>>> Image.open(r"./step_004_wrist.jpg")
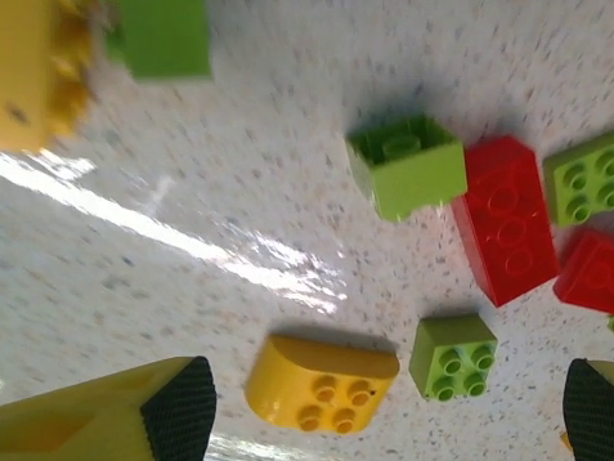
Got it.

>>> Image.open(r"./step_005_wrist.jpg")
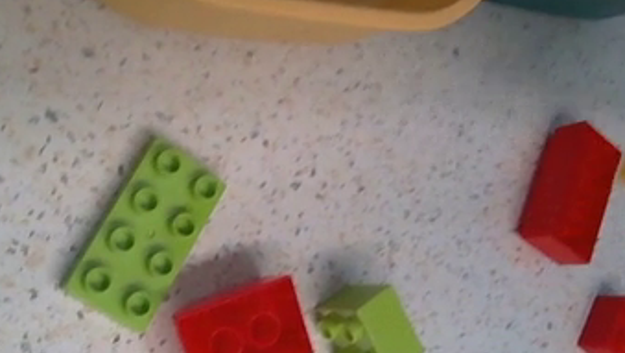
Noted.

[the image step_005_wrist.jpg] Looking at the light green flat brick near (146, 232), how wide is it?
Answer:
approx. 1.2 in
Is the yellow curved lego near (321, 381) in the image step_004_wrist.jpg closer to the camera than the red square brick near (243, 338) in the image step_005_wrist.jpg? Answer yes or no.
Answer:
yes
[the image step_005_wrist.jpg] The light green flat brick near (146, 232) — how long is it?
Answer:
approx. 2.5 in
